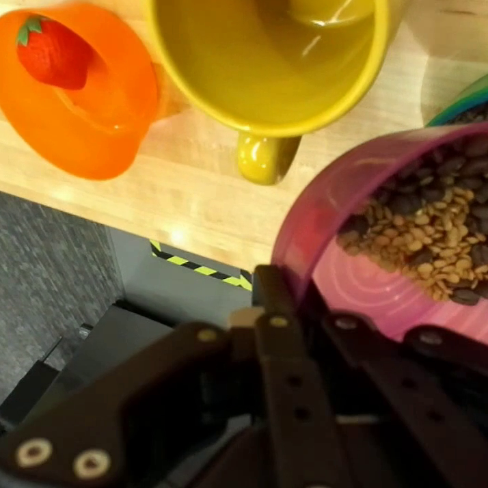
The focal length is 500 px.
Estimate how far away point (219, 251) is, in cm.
42.3
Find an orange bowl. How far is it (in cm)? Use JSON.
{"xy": [85, 130], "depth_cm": 38.0}
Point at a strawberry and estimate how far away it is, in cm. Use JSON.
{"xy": [54, 55], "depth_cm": 30.7}
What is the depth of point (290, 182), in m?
0.337
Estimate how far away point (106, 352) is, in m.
2.497
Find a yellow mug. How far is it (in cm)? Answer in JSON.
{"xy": [269, 89], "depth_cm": 21.0}
